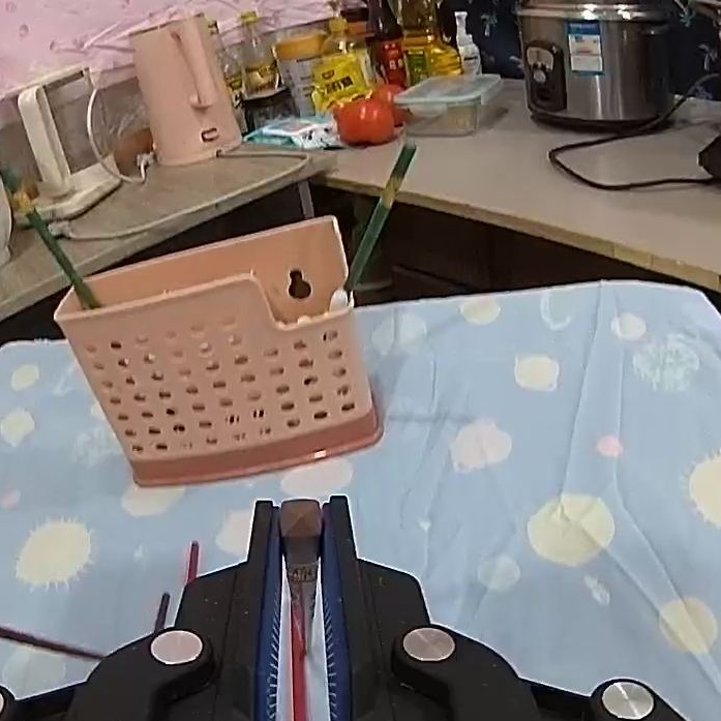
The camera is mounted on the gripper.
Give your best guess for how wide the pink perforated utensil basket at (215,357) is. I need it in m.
0.182
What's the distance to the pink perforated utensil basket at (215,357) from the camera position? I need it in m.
0.403
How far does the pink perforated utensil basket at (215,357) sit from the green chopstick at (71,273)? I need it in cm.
12.6
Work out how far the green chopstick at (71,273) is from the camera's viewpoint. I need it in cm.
42.9
